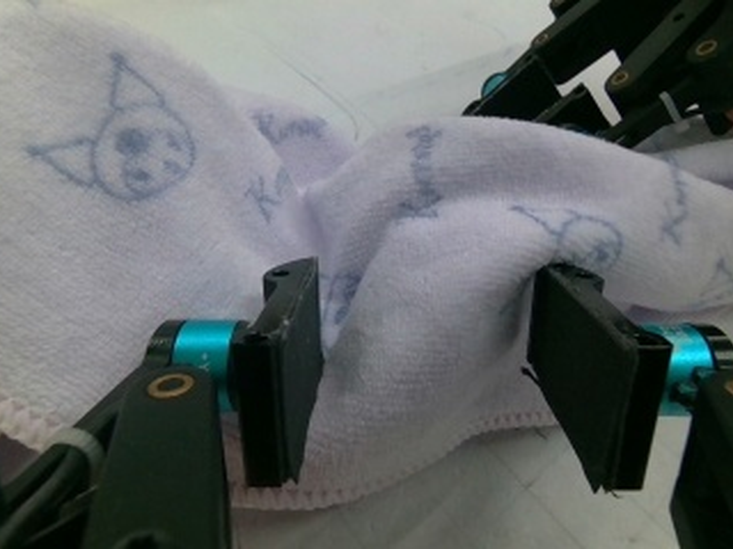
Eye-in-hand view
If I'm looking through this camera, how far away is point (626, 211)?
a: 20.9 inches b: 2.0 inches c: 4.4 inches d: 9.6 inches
c
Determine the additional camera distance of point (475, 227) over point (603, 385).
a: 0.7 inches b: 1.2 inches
b
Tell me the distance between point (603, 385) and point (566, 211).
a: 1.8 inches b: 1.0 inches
a
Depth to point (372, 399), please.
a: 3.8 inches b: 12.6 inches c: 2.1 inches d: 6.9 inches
a
